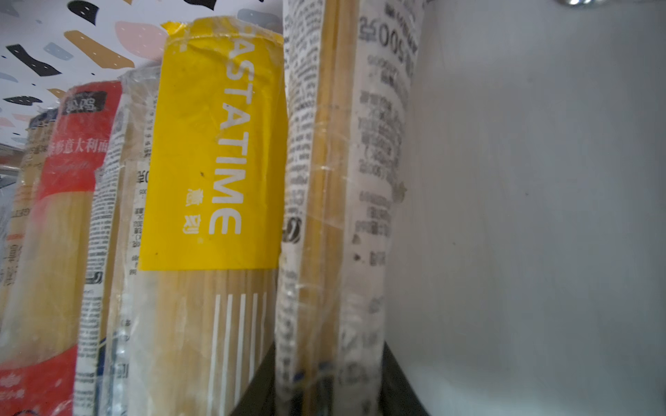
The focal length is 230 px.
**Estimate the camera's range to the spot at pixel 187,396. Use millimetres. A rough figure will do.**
102 millimeters

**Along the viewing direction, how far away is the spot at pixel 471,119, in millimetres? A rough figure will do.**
111 millimeters

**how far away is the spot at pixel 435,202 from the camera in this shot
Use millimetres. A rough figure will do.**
112 millimeters

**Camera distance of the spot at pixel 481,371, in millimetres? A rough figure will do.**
95 millimeters

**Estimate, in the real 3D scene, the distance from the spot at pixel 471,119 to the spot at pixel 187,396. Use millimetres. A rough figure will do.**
174 millimeters

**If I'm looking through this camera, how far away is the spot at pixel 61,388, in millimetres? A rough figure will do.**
152 millimeters

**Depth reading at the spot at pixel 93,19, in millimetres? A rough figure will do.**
226 millimeters

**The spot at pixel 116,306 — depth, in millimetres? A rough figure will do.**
139 millimeters

